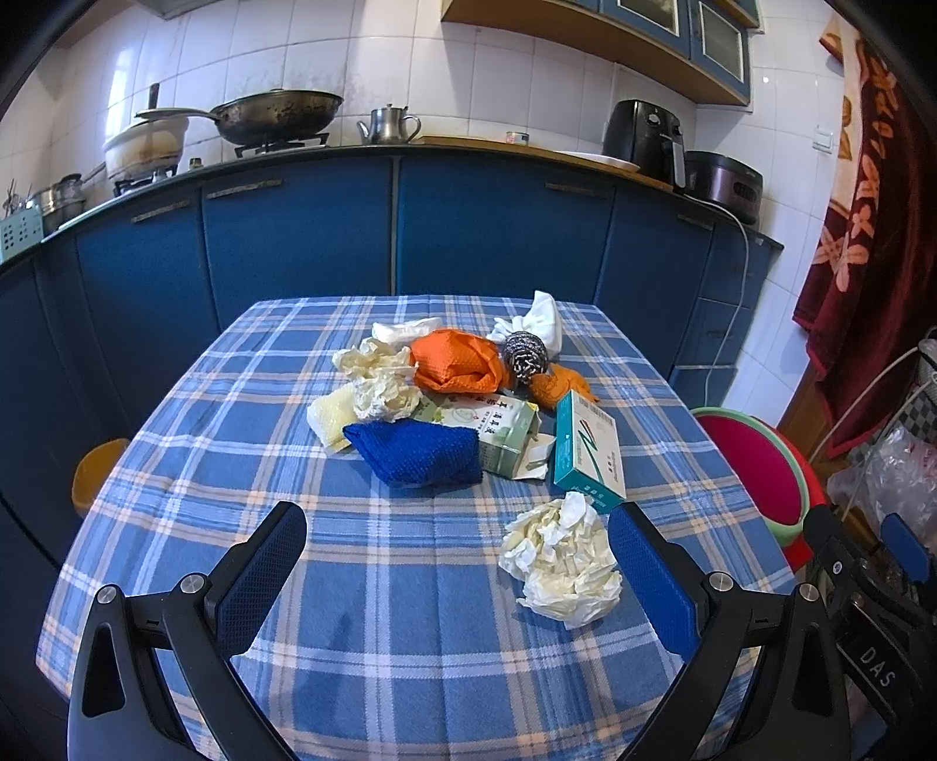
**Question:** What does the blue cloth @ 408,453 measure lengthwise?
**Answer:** 7.2 cm

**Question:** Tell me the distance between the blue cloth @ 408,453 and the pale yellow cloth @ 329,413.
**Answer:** 8.3 cm

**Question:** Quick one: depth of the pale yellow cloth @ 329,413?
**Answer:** 25.6 cm

